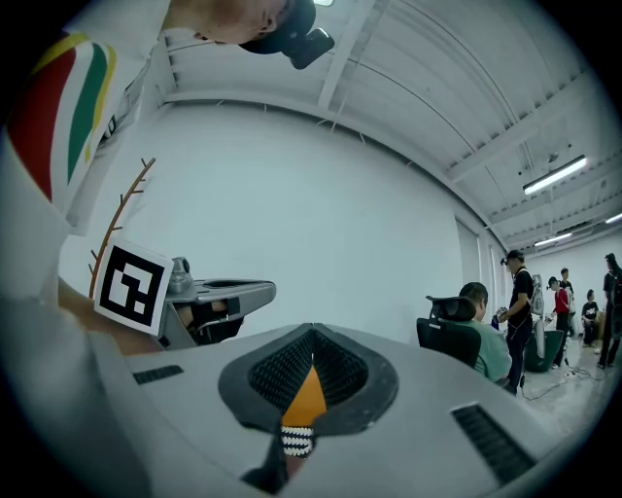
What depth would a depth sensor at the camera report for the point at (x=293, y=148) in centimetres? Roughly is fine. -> The z-distance from the camera to the point at (x=293, y=148) is 111 cm.
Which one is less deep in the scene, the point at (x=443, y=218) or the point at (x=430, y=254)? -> Comparing the point at (x=443, y=218) with the point at (x=430, y=254), the nearer to the camera is the point at (x=430, y=254).
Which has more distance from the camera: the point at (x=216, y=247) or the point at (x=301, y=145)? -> Comparing the point at (x=301, y=145) with the point at (x=216, y=247), the object at greater depth is the point at (x=301, y=145).
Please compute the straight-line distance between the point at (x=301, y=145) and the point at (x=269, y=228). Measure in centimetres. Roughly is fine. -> The point at (x=269, y=228) lies at a distance from the point at (x=301, y=145) of about 83 cm.
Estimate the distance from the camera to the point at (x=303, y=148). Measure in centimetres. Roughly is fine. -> The camera depth at the point at (x=303, y=148) is 114 cm.
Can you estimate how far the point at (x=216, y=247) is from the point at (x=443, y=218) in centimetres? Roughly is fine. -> The point at (x=216, y=247) lies at a distance from the point at (x=443, y=218) of about 235 cm.
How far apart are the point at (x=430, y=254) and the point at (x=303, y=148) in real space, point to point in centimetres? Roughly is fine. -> The straight-line distance between the point at (x=430, y=254) and the point at (x=303, y=148) is 158 cm.
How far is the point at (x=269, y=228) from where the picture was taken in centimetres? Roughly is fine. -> From the viewpoint of this photo, the point at (x=269, y=228) is 93 cm away.
